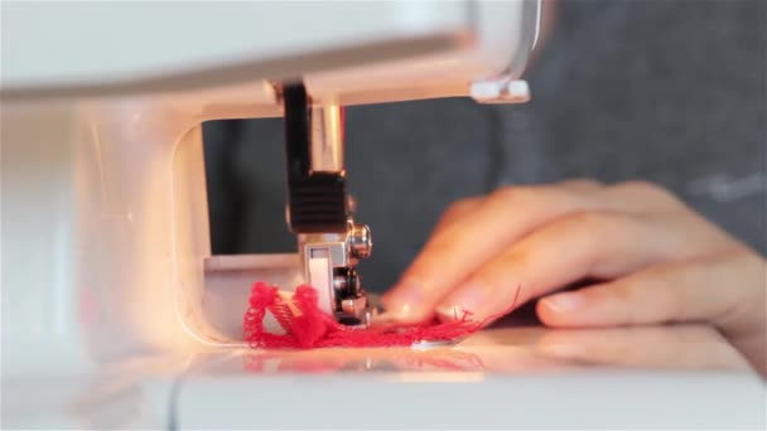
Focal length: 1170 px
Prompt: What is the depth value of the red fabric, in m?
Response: approximately 0.340 meters

